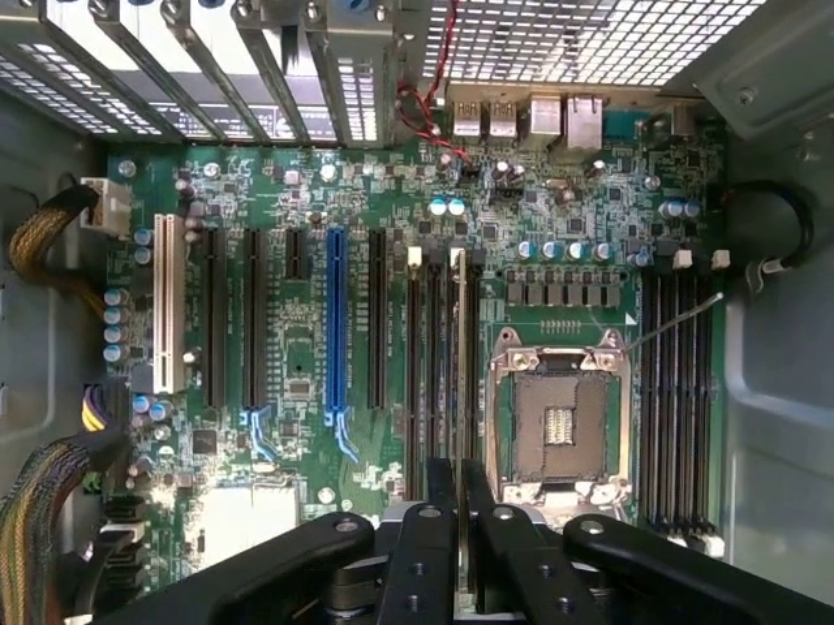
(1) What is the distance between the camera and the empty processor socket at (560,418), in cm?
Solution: 27
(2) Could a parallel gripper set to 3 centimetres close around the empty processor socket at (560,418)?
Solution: Nope.
